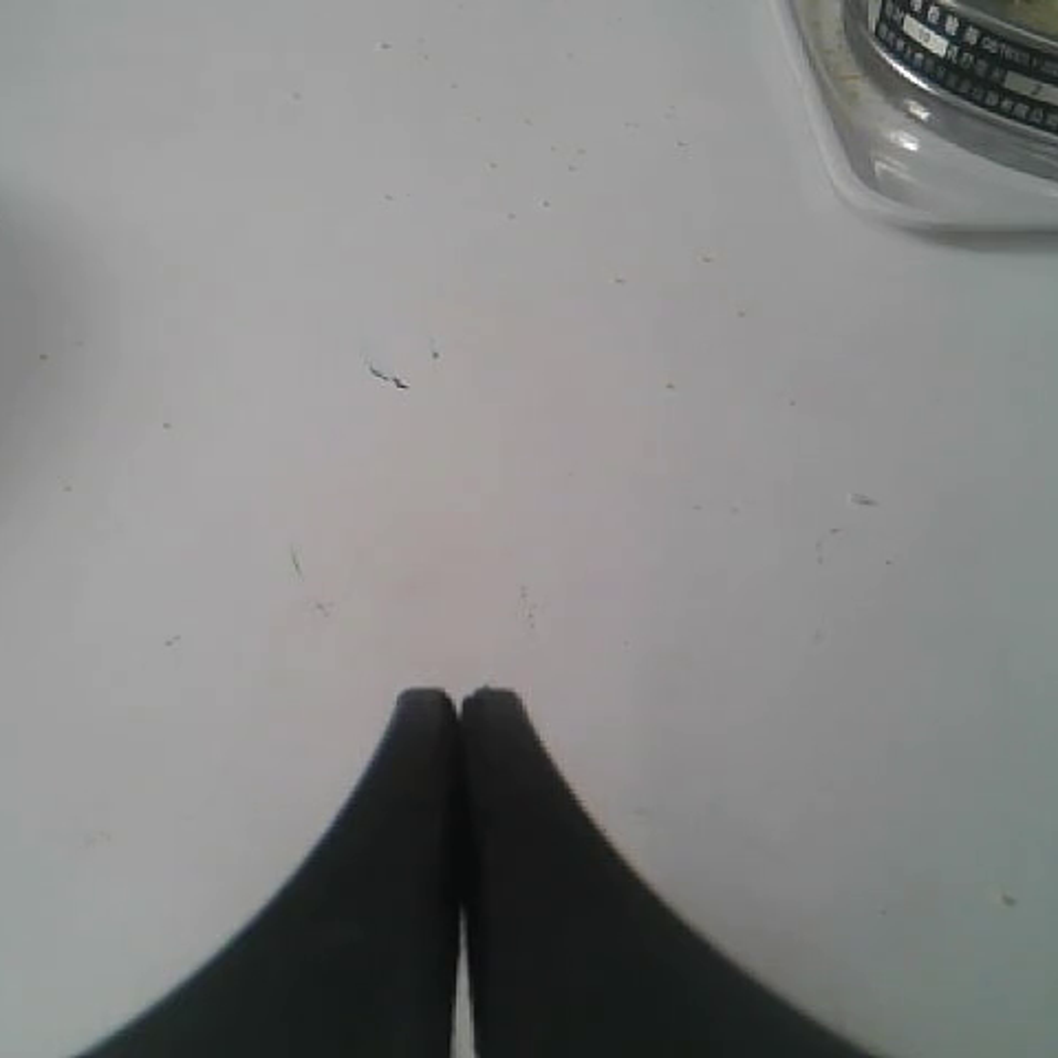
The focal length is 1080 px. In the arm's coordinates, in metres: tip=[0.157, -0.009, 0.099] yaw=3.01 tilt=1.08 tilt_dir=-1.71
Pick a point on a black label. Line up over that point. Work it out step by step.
Black label: pixel (1001, 76)
Where the gripper would land: (446, 1037)
Offset right in the image ~ 0.177 m
Offset up in the image ~ 0.273 m
Image right, in the arm's axes = (cos(yaw), sin(yaw)) = (cos(3.01), sin(3.01)) = (-0.991, 0.131)
Image up, in the arm's axes = (-sin(yaw), cos(yaw)) = (-0.131, -0.991)
Move = offset right * image right + offset up * image up = 0.177 * (-0.991, 0.131) + 0.273 * (-0.131, -0.991) = (-0.211, -0.247) m
Target = tip + move = (0.157, -0.009) + (-0.211, -0.247) = (-0.054, -0.256) m
Length of the move = sqrt((-0.211)**2 + (-0.247)**2) = 0.325 m
Lined up already (within 0.02 m)? 0.325 >= 0.02, so no
